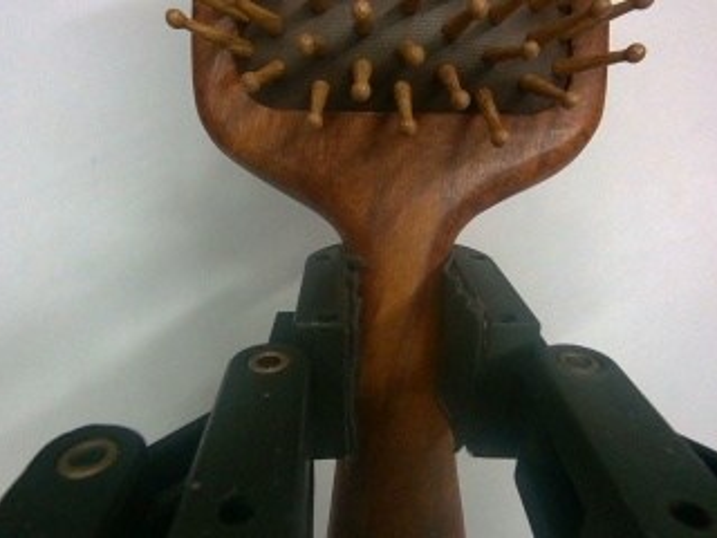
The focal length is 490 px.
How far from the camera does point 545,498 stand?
6.6cm

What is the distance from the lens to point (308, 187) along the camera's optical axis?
86 millimetres

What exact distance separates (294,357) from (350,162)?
35mm

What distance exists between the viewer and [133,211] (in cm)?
18.2

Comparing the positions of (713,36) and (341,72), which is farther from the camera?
(713,36)

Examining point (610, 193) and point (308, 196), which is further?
point (610, 193)

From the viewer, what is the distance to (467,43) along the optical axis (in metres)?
0.082

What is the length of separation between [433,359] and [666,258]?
147mm

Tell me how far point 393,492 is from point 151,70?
191 millimetres

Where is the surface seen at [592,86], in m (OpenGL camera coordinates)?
(0.041, 0.032, -0.086)

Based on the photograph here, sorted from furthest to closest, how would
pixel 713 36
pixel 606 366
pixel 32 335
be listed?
pixel 713 36 → pixel 32 335 → pixel 606 366

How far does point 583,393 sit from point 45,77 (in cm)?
22.7

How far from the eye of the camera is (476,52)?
82 mm

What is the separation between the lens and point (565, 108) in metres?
0.086

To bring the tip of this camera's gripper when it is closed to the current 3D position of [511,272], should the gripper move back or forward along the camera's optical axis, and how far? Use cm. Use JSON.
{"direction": "forward", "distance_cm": 7.2}

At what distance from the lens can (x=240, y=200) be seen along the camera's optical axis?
7.32 inches

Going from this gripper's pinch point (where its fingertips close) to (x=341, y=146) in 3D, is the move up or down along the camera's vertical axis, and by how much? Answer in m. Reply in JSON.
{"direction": "up", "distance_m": 0.023}

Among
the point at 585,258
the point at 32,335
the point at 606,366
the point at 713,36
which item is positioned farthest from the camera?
the point at 713,36

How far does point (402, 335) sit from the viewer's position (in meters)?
0.088

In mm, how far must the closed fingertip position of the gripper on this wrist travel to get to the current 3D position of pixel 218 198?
100

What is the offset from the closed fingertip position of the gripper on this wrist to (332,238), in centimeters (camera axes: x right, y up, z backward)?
(-1.8, 1.3, -7.2)

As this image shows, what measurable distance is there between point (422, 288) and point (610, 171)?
0.491ft

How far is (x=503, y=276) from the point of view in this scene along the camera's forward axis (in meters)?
0.087

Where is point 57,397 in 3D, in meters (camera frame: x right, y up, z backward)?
(-0.102, -0.044, -0.162)

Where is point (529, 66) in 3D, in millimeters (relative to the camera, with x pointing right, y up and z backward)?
(29, 35, -83)

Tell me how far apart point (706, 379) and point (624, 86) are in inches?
4.91
